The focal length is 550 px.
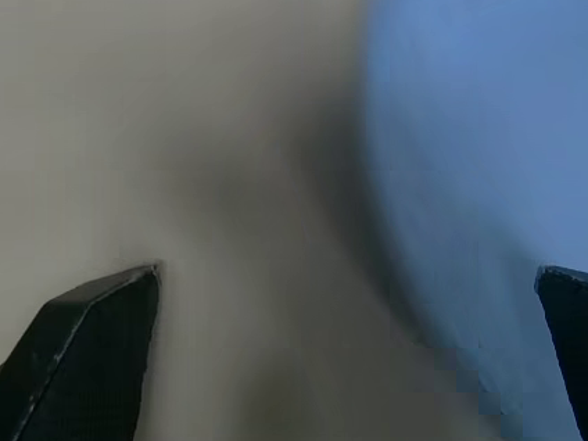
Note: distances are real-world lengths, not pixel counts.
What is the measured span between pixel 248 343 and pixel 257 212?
2.6 centimetres

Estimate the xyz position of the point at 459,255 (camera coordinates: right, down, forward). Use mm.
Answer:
(32, 7, 106)

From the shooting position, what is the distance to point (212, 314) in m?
0.099

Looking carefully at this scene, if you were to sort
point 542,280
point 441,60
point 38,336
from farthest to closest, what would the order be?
point 441,60
point 542,280
point 38,336

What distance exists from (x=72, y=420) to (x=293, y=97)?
77mm

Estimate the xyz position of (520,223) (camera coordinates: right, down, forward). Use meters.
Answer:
(0.047, 0.001, 0.112)

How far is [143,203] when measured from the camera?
104 mm

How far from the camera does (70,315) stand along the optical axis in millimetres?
72

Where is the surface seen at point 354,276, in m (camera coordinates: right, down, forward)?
(0.012, 0.011, 0.106)

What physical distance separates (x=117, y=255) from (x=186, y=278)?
13mm

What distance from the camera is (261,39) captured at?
123 millimetres

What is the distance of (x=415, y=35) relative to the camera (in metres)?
0.127

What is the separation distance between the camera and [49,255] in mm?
95

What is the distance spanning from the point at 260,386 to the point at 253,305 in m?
0.015

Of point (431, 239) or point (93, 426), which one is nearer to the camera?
point (93, 426)

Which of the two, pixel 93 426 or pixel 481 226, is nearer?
pixel 93 426

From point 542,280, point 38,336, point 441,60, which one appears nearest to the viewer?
point 38,336

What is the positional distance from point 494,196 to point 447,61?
0.114 feet

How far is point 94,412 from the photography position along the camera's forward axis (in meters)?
0.072

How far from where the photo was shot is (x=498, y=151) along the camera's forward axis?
0.120 meters

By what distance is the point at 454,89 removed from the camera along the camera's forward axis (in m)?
0.124

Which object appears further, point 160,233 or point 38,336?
point 160,233
